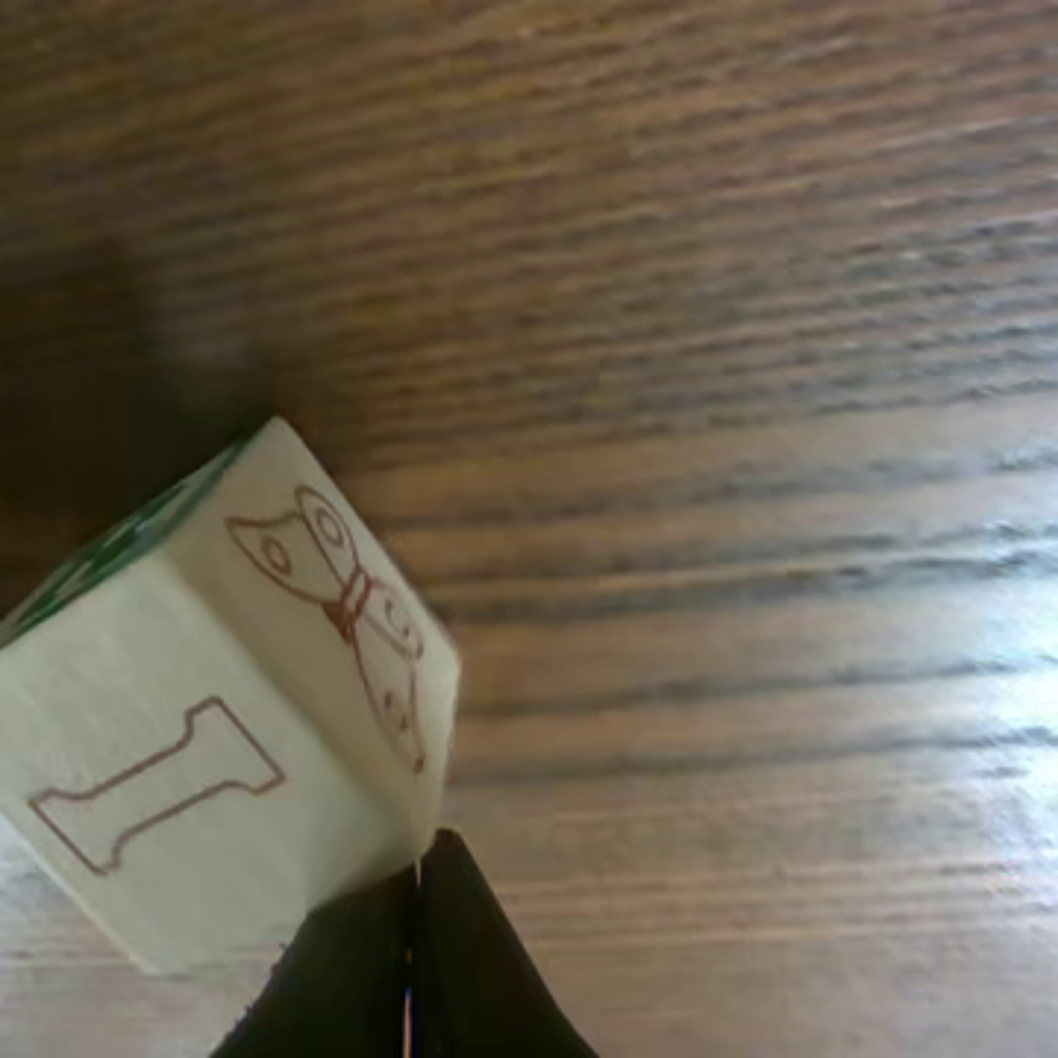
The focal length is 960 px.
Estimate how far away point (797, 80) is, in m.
0.07
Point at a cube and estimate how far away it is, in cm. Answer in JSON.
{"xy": [192, 718], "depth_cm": 6.9}
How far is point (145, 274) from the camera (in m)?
0.09
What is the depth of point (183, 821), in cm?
7.2
